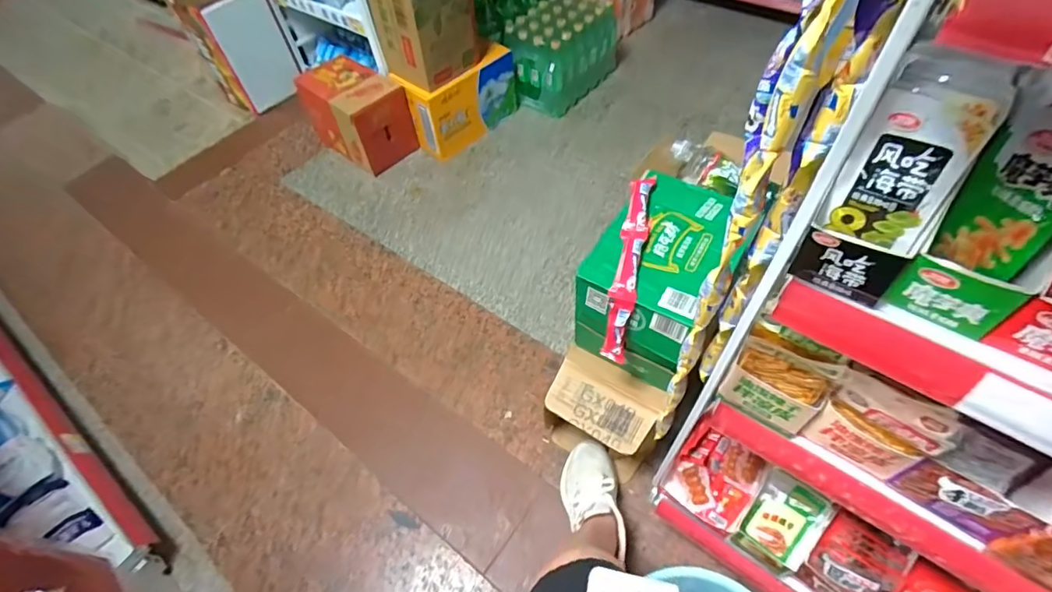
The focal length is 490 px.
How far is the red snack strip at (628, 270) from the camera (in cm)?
76.7
